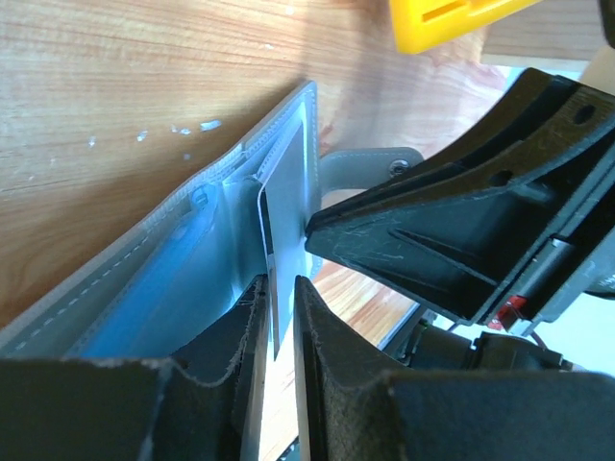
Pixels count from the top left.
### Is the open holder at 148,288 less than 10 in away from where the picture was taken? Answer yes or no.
Yes.

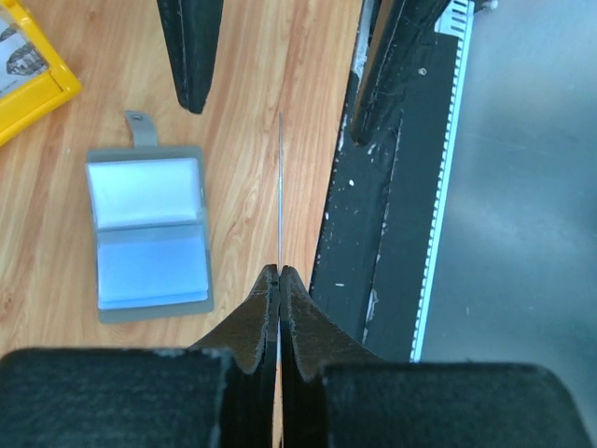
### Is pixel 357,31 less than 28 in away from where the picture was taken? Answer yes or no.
Yes.

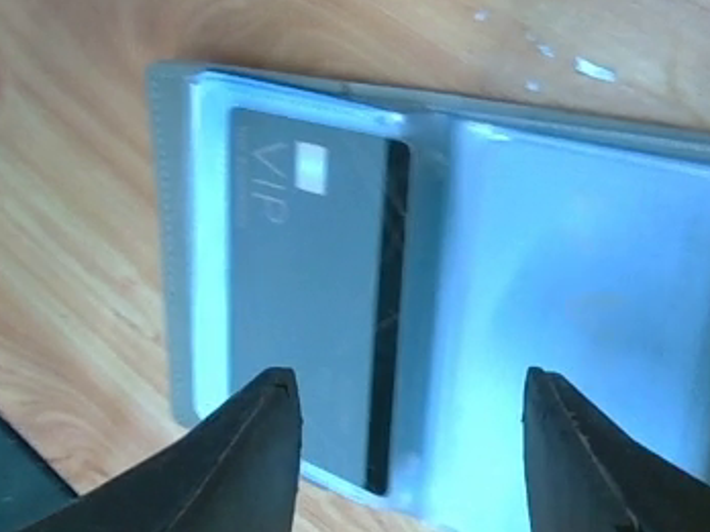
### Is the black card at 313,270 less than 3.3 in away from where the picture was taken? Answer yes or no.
No.

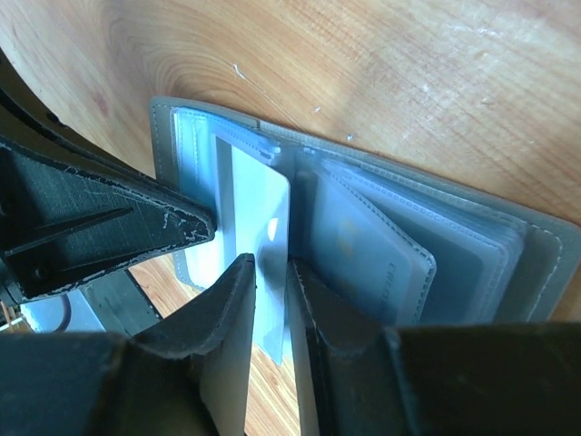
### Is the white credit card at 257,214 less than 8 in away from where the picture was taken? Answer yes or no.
Yes.

